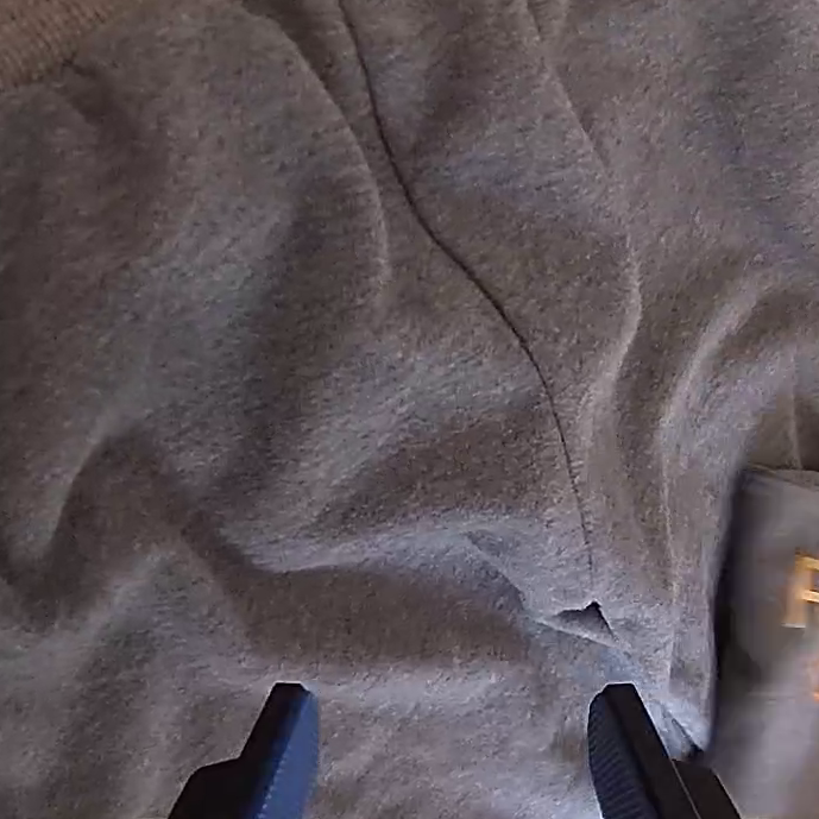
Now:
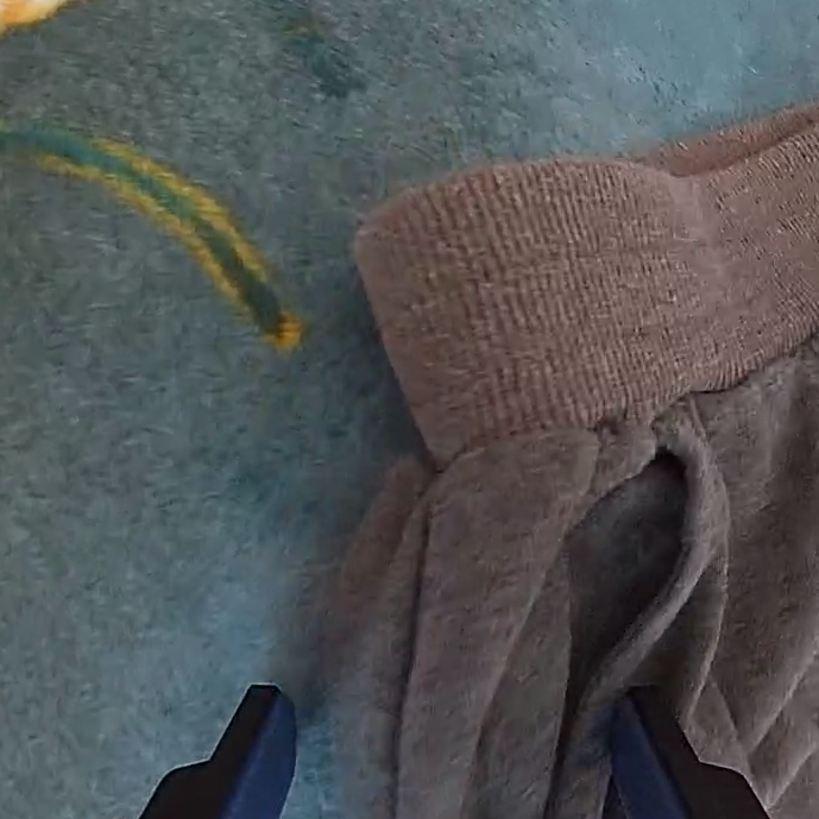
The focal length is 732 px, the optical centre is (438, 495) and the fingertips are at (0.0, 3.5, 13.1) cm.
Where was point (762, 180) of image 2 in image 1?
out of view
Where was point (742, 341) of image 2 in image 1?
out of view
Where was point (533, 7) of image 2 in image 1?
out of view
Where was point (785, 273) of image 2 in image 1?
out of view
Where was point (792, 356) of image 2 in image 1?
[32, 82]
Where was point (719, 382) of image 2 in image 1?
out of view
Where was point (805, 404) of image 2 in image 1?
[40, 137]
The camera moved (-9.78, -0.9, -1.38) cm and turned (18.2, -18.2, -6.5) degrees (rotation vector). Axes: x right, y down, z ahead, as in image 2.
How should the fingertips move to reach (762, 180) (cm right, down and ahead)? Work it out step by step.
In image 1: out of view, so can't triangulate
Depth ≈ 14.7 cm
Right of the camera ≈ 7.6 cm
Down from the camera ≈ -7.4 cm
Offset = (right, down, depth) - fingertips = (7.6, -7.4, 14.7) - (0.0, 3.5, 13.1) = (7.6, -10.9, 1.6) cm
Is that point where the fingertips would close? no
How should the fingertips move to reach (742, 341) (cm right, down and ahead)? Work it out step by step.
In image 1: out of view, so can't triangulate
Depth ≈ 13.9 cm
Right of the camera ≈ 6.3 cm
Down from the camera ≈ -3.2 cm
Offset = (right, down, depth) - fingertips = (6.3, -3.2, 13.9) - (0.0, 3.5, 13.1) = (6.3, -6.7, 0.8) cm
Is that point where the fingertips would close? no
